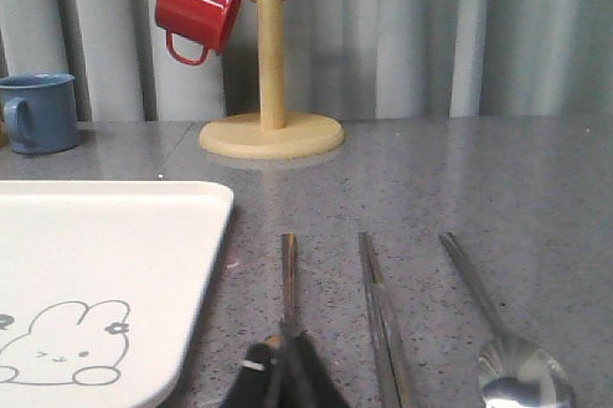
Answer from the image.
Gripper pointing at the spoon @ (x=516, y=385) with under 50 millimeters of offset from its axis?

No

what's the forward distance to the spoon @ (x=516, y=385) from the fingertips along the approach axis

Roughly 120 millimeters

